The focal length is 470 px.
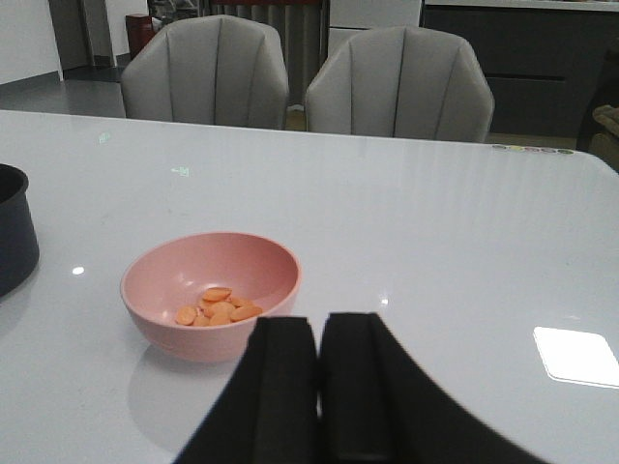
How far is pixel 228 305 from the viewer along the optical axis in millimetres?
397

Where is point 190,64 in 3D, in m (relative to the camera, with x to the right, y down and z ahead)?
(-0.337, -0.432, 1.304)

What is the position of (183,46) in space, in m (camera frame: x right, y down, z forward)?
(-0.352, -0.475, 1.293)

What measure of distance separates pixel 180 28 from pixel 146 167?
2.387 ft

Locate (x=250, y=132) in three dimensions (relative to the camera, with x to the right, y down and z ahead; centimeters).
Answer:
(-11.8, -16.7, 88.8)

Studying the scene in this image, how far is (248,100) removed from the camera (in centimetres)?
129.2

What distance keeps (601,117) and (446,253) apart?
1.18m

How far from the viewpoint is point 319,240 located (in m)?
0.53

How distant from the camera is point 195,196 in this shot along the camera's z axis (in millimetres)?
629

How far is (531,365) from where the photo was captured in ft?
1.20

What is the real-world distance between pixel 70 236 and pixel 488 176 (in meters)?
0.57

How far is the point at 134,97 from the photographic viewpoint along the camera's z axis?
49.52 inches

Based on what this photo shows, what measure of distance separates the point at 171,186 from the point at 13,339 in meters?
0.32

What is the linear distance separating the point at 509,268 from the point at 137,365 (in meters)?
0.36

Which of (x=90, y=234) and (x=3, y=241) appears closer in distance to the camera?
(x=3, y=241)

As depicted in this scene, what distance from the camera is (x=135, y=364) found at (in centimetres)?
35.6

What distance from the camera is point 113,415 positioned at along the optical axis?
12.43 inches

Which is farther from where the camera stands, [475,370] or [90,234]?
[90,234]

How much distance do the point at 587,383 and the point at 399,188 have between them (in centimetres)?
36.4

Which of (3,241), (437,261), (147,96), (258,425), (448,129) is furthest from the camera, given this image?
(147,96)

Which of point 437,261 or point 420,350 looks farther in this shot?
point 437,261

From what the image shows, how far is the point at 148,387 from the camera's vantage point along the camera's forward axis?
0.34 meters

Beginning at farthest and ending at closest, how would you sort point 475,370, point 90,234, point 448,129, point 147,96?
point 147,96
point 448,129
point 90,234
point 475,370
